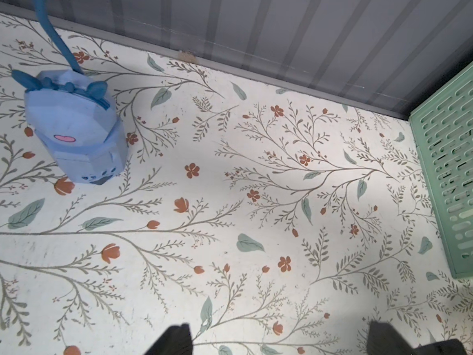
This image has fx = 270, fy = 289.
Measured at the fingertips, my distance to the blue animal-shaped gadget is 20 centimetres.
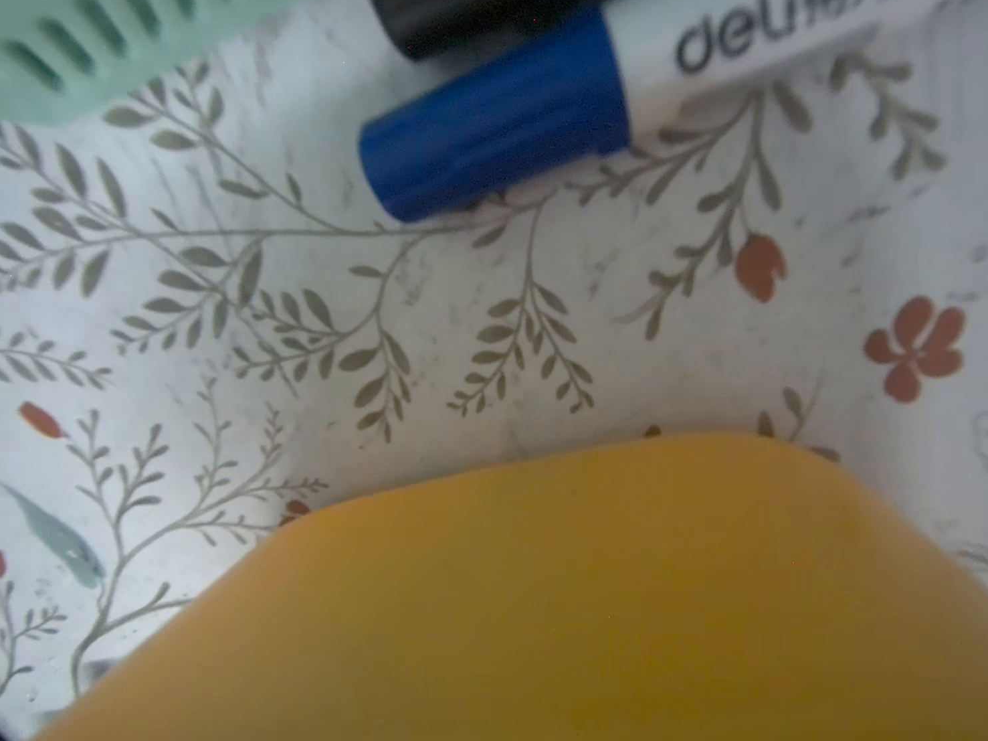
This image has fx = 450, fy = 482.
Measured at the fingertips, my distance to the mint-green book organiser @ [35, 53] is 12 centimetres.
